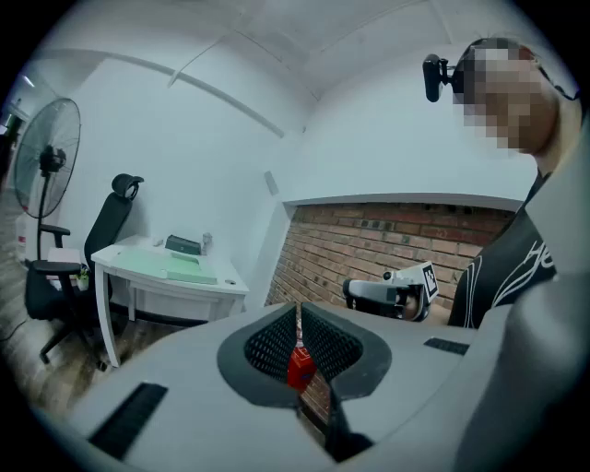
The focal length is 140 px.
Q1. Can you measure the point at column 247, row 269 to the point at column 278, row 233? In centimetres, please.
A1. Roughly 44.6 cm in a straight line.

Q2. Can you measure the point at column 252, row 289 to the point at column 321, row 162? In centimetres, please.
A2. Roughly 122.6 cm in a straight line.

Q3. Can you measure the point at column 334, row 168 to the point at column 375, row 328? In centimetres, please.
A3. Roughly 96.9 cm in a straight line.

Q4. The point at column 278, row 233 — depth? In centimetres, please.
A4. The depth is 127.0 cm.

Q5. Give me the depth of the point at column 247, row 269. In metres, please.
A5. Roughly 1.233 m.

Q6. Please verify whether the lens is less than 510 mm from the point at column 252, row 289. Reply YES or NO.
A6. NO.

